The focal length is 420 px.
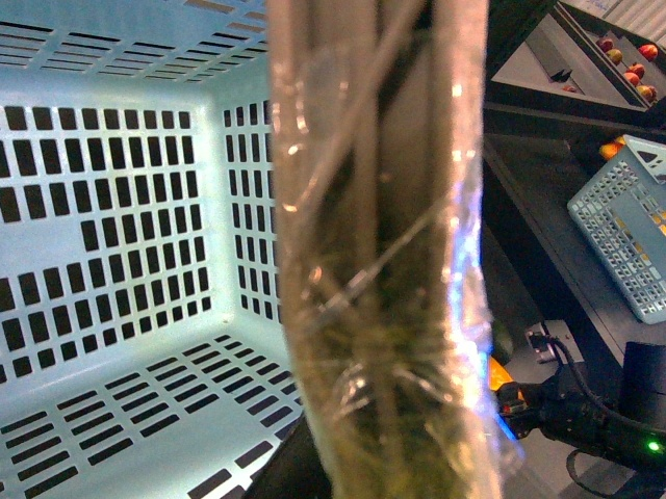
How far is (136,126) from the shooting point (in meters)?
0.29

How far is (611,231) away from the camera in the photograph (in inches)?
36.44

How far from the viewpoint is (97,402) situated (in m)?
0.28

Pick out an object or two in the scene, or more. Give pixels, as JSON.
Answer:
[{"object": "handles", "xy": [375, 261]}]

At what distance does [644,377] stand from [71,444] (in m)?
0.48

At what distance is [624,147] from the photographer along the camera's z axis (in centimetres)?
89.0

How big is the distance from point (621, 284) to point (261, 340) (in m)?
0.91

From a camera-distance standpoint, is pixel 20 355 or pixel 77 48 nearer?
pixel 77 48

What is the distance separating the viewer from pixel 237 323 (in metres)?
0.37

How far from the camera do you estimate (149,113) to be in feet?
0.97

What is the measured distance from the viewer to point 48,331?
280mm

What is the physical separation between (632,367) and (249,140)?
0.42m

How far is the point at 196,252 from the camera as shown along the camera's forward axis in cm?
35.2

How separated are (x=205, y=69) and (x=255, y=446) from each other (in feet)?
0.80

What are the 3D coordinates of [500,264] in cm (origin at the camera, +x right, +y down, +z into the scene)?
(33.5, 1.8, 82.9)

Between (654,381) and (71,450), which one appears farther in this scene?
(654,381)

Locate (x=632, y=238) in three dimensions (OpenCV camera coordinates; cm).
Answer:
(65.9, -3.7, 90.5)

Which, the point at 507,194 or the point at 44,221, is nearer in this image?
the point at 44,221
